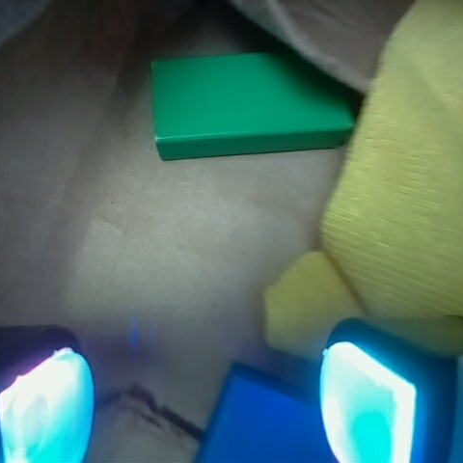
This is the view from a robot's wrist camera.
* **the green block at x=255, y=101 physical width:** 3.1 centimetres
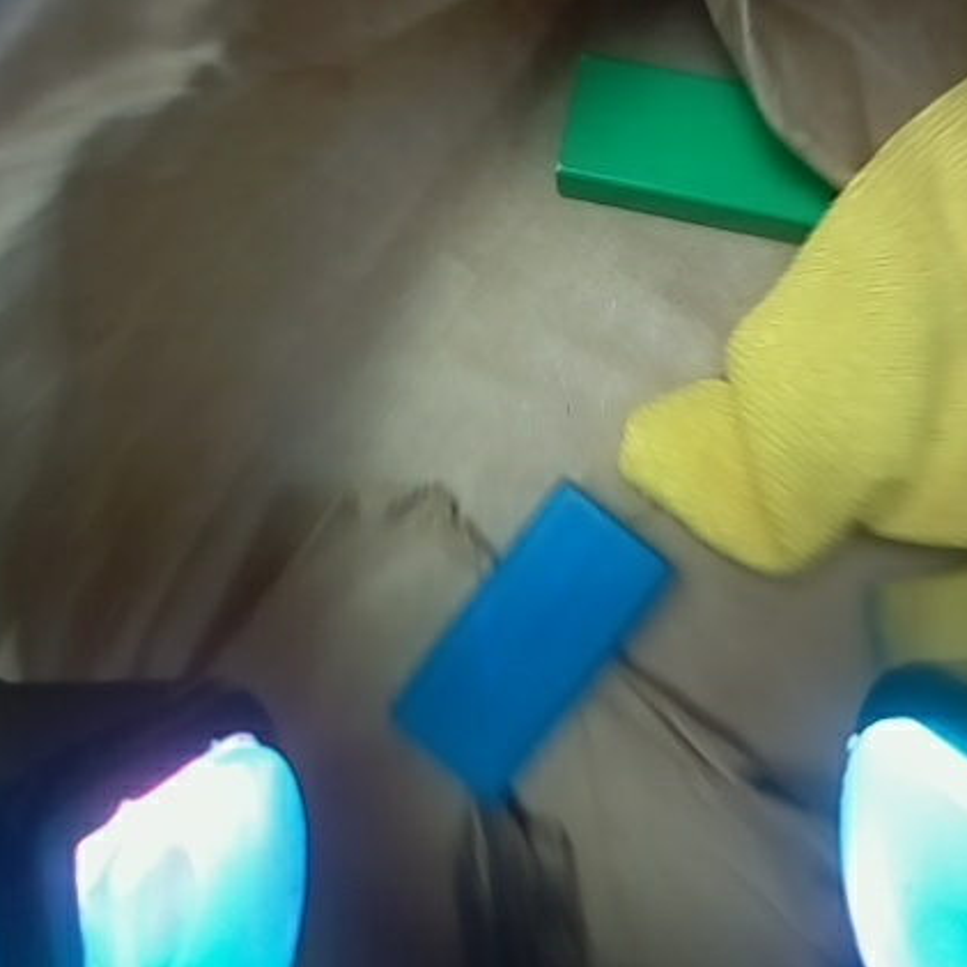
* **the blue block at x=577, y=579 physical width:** 3.0 centimetres
